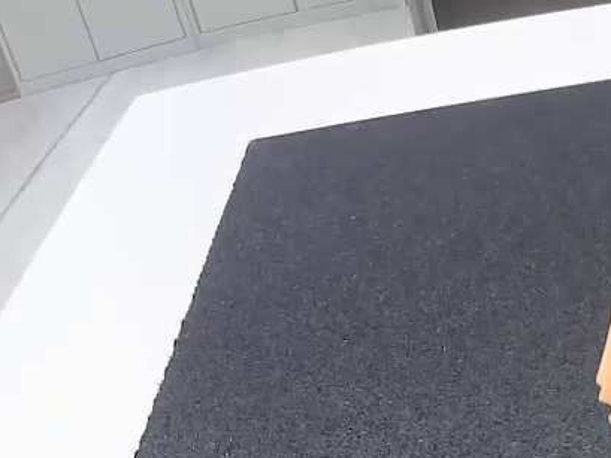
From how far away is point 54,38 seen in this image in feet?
12.012

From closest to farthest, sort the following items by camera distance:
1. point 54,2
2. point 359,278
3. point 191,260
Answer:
point 359,278 → point 191,260 → point 54,2

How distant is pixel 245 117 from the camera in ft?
3.062

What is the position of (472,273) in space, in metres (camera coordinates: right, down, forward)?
(0.117, 0.032, 0.569)

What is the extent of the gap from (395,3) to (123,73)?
131.2cm

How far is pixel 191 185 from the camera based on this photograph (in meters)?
0.818

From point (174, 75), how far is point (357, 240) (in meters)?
3.029

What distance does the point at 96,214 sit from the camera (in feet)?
2.686

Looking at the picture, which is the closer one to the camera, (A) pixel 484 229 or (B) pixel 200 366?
(B) pixel 200 366

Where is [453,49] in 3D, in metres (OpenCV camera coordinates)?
(0.175, -0.211, 0.945)

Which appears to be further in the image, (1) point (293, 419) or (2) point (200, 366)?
(2) point (200, 366)

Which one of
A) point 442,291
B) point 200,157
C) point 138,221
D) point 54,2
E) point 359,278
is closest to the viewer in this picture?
point 442,291

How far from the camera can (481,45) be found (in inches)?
36.91

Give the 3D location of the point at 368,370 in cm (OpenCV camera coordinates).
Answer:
(4.0, 9.0, 51.5)

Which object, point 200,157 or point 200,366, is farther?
point 200,157

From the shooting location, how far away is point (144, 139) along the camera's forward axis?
956 millimetres

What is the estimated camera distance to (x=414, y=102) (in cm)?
84.5

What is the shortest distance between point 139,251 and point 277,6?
2.924 meters

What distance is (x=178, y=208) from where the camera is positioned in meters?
0.783

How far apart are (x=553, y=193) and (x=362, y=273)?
6.57 inches

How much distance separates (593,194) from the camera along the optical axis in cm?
60.8

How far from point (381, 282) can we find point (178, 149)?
387mm

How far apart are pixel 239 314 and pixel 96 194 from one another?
12.92 inches
